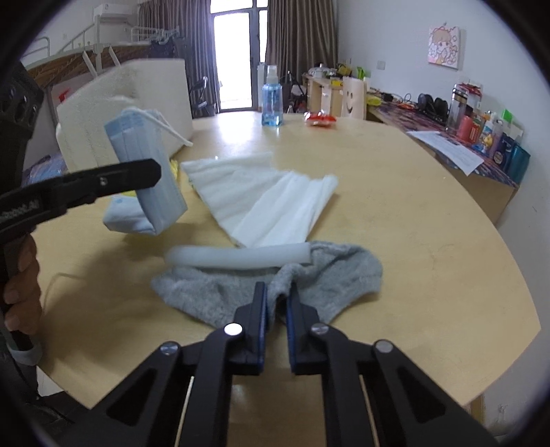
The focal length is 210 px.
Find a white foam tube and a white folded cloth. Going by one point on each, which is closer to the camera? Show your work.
White foam tube: pixel (237, 256), depth ≈ 14.5 cm
White folded cloth: pixel (272, 203), depth ≈ 18.2 cm
Compare the depths: 14.5 < 18.2
Closer to the camera: white foam tube
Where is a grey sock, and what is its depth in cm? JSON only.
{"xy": [327, 275], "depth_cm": 14.1}
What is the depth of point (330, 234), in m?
0.178
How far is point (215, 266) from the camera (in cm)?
14.4
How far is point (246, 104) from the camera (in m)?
3.191
